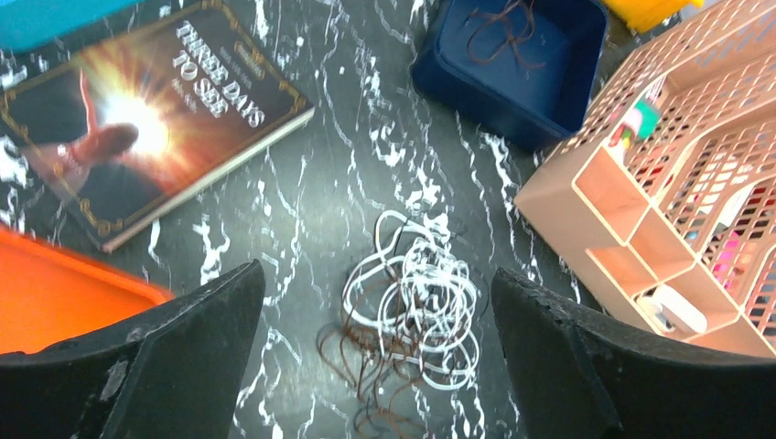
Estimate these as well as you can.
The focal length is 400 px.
Which side of the image has the book in it, right or left?
=> Left.
To separate the book from the gripper, is it good advice to move the book toward the camera image's left?
=> Yes.
Which side should I shove the dark blue tray seen at 508,107 from, right or left, so it slides out of the frame across the closer side edge?
=> Left.
